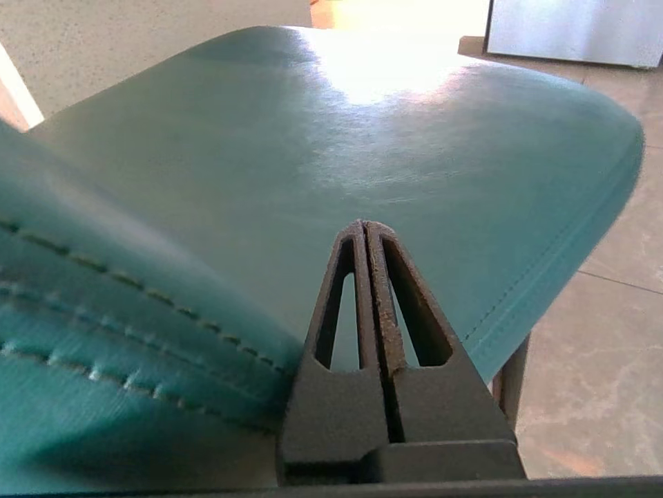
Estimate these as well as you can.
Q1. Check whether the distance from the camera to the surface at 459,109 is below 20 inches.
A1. Yep

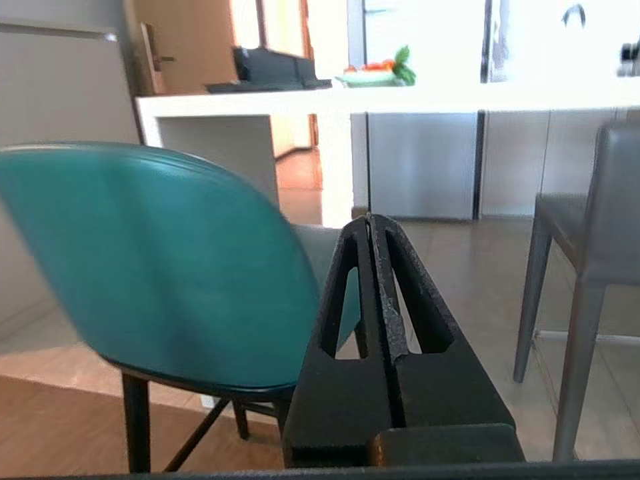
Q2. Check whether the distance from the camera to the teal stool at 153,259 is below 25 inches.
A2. Yep

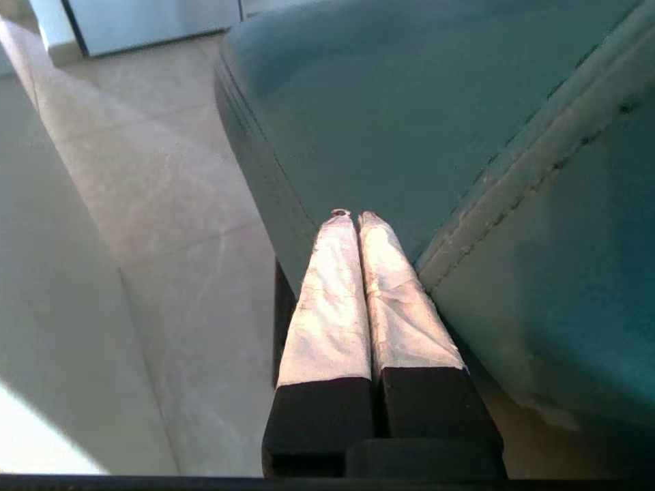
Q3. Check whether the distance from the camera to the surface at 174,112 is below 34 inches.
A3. Nope

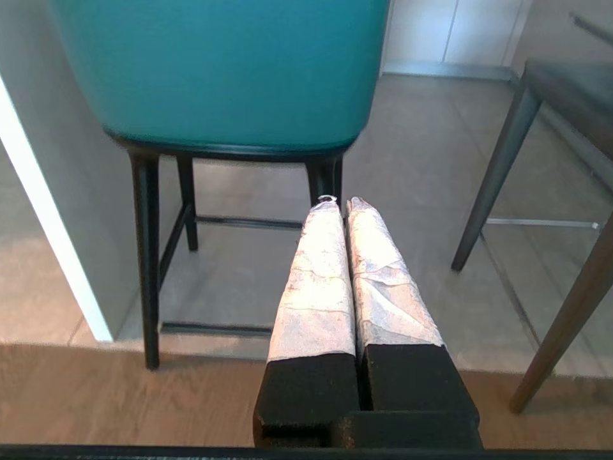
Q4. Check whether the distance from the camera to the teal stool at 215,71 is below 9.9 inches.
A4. Nope

